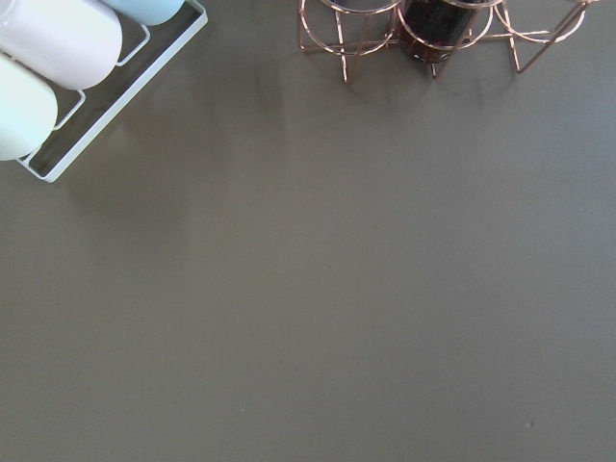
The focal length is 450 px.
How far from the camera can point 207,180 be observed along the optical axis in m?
0.42

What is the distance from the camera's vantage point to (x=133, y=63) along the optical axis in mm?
438

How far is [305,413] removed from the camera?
0.40 meters

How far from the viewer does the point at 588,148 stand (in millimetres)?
451

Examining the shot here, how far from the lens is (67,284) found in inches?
15.82

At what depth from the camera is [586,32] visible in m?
0.47

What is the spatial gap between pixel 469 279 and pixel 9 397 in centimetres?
42.4

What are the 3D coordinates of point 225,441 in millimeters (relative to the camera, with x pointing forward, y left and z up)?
(388, 72, -180)

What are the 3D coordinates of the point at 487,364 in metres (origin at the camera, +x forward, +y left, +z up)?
(0.412, -0.165, -0.120)

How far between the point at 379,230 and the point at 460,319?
4.37 inches

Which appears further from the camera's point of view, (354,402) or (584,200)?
(584,200)

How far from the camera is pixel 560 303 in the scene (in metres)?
0.42

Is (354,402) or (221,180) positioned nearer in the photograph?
(354,402)

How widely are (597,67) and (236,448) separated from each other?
0.52 meters

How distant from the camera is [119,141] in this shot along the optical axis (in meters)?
0.43

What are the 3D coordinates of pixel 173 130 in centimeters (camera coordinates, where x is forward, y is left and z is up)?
(43.1, 13.0, 9.9)

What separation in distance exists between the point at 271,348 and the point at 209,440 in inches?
3.68

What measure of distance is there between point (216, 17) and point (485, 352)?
41.9 centimetres

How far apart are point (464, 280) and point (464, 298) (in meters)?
0.02

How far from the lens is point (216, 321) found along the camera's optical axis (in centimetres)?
40.4

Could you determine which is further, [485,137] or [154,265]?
[485,137]
